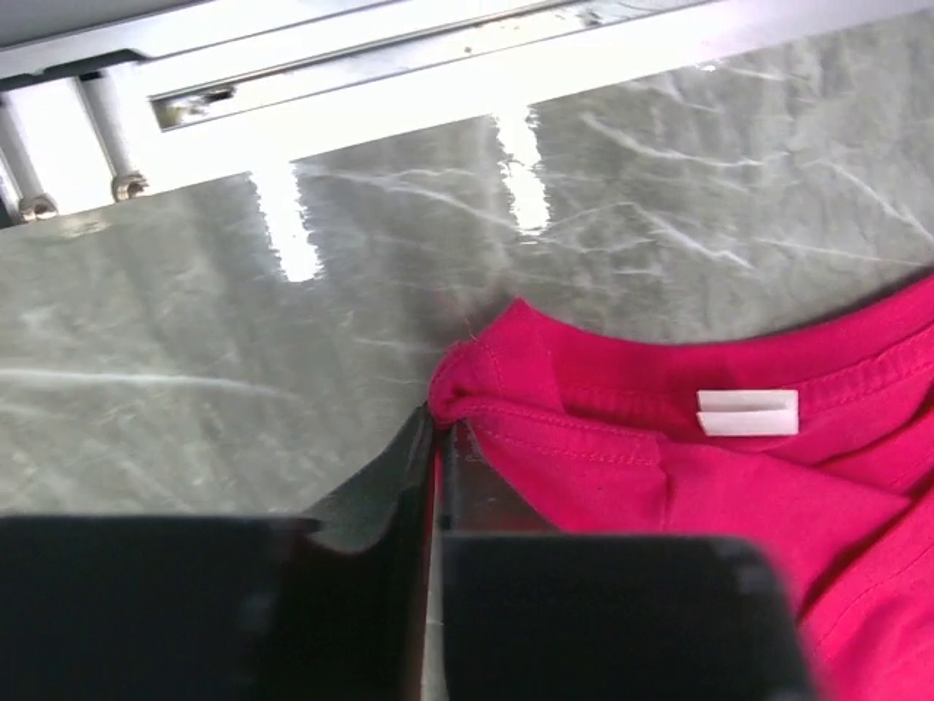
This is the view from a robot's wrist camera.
Query: how far is it the white label seen at <737, 412> to the bright pinkish-red cloth t-shirt seen at <581, 416>
A rough figure will do.
Result: around 0.05 m
Query: distance from camera to the bright pinkish-red cloth t-shirt seen at <581, 416>? A rough figure will do.
Result: around 0.18 m
Query: how long is the thing, the white label seen at <737, 412>
A rough figure will do.
Result: around 0.03 m
